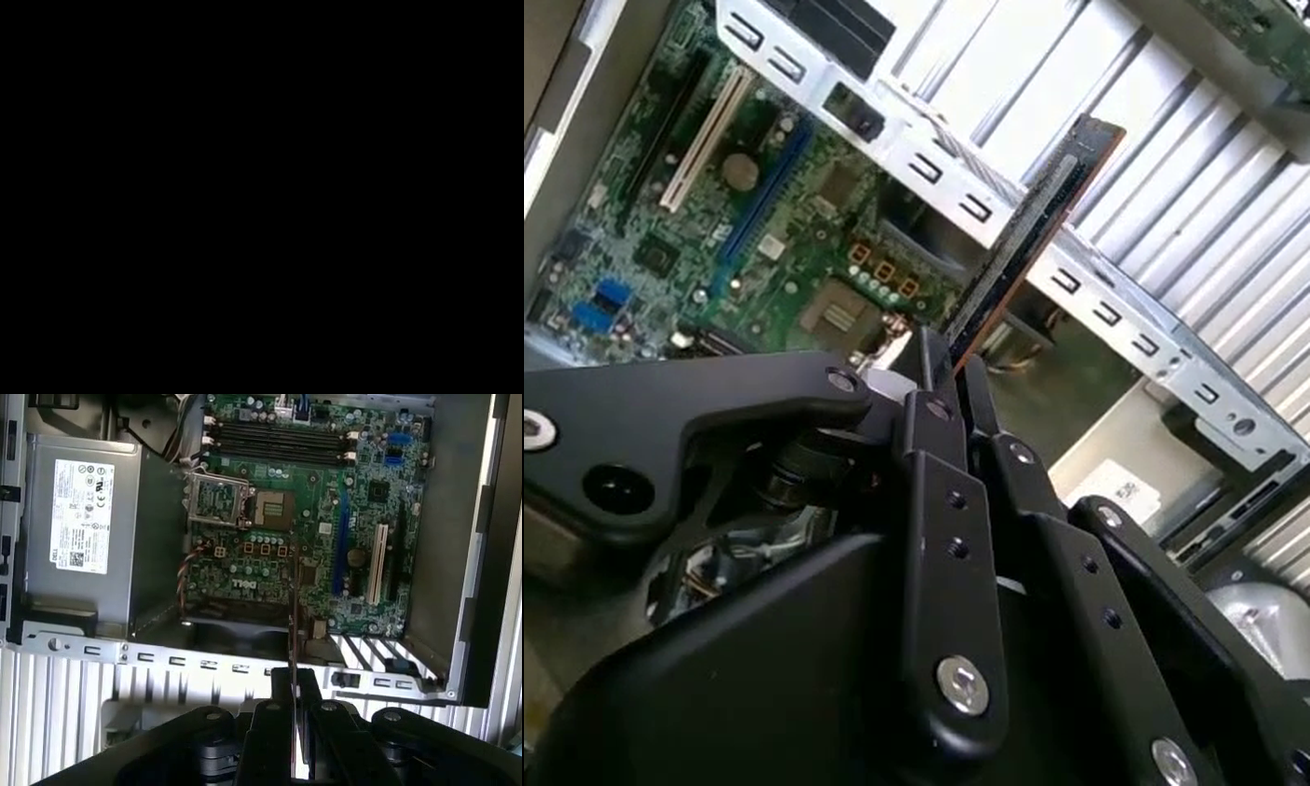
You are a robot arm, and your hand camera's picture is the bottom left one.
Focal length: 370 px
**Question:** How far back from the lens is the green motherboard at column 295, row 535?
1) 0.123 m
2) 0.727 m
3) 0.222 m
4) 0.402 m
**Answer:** 4

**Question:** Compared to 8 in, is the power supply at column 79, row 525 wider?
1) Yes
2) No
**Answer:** 2

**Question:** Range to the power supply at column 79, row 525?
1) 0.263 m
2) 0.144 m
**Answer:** 1

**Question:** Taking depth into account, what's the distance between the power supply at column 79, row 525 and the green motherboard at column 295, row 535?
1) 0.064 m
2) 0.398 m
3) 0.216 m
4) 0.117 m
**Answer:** 3

